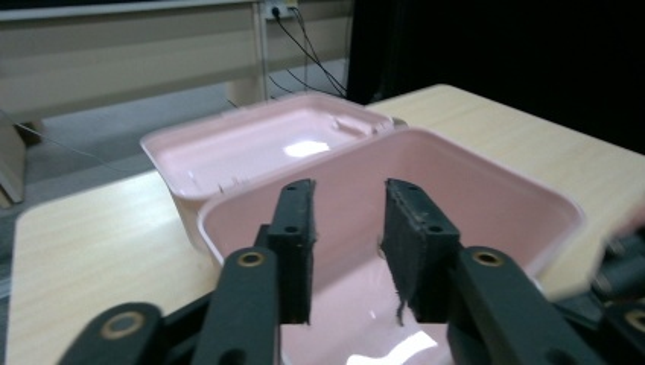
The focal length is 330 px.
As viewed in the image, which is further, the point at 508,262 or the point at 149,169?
the point at 149,169

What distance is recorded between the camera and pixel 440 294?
7.6 centimetres

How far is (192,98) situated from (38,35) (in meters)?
1.12

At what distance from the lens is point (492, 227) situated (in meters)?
0.27

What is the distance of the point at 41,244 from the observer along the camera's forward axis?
351 millimetres

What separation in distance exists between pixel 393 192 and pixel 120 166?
1793 millimetres

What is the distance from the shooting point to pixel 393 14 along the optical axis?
1.38 m

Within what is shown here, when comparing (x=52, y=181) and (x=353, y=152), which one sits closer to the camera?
(x=353, y=152)

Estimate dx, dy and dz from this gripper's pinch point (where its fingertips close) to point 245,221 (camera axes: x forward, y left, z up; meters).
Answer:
(0.132, 0.066, -0.021)

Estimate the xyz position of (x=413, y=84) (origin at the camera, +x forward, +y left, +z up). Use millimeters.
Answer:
(1463, -403, 439)

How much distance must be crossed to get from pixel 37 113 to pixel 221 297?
1639mm

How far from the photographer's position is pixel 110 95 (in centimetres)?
135.6

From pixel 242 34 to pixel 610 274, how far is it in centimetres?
161.1

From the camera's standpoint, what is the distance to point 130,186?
43.7 centimetres

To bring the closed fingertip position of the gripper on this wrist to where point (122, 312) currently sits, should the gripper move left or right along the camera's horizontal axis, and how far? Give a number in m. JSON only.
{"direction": "left", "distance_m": 0.044}

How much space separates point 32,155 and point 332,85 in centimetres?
161.1

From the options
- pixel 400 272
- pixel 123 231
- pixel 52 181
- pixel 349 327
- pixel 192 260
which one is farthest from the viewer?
pixel 52 181

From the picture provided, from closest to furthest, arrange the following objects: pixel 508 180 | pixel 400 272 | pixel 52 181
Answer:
pixel 400 272 < pixel 508 180 < pixel 52 181

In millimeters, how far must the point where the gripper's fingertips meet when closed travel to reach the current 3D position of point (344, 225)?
219

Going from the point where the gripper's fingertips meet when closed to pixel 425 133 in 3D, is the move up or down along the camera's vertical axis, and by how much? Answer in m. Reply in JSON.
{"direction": "up", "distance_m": 0.053}

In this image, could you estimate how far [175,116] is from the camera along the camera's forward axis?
2.03m

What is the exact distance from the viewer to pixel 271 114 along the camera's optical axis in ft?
1.33

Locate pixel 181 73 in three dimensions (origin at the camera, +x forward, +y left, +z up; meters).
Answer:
(1.458, 0.623, 0.486)

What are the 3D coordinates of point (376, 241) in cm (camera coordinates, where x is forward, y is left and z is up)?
(36.9, -6.0, -6.5)

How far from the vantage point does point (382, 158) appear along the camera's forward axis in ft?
1.02

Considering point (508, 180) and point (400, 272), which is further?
point (508, 180)

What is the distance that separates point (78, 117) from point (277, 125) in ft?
7.12
